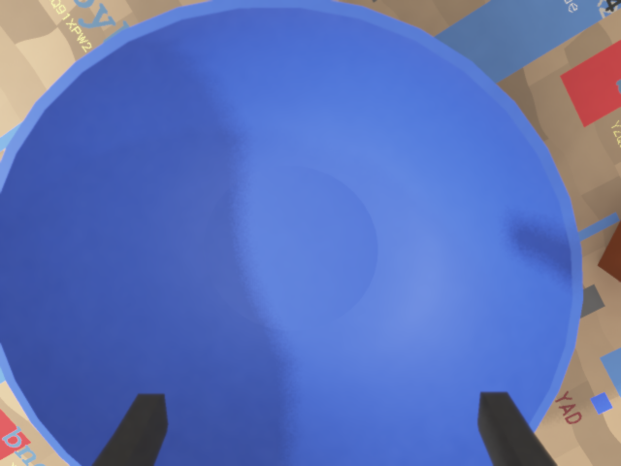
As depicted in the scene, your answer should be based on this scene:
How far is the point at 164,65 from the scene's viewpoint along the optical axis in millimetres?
157

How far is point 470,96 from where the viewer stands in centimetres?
14.6

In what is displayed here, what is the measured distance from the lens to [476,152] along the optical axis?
0.550ft

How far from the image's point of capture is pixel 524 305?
0.571 ft

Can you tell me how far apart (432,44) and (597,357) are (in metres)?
0.17

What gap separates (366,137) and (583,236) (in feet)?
0.33

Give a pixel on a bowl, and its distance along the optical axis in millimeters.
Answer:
[282, 243], 213 millimeters

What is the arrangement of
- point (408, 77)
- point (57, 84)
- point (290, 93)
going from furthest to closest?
point (290, 93)
point (408, 77)
point (57, 84)

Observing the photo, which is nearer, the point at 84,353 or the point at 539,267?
the point at 539,267

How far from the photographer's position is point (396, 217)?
20.6 cm

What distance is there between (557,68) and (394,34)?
0.308 ft

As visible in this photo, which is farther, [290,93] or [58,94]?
[290,93]

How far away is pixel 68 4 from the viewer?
0.19 metres

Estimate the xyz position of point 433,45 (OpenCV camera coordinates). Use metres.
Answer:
(0.031, -0.047, 0.131)

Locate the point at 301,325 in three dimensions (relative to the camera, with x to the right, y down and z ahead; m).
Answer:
(-0.004, 0.040, 0.223)

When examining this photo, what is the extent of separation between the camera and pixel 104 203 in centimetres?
18.8

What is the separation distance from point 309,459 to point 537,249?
119 mm

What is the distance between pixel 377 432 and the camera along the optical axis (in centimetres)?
20.6
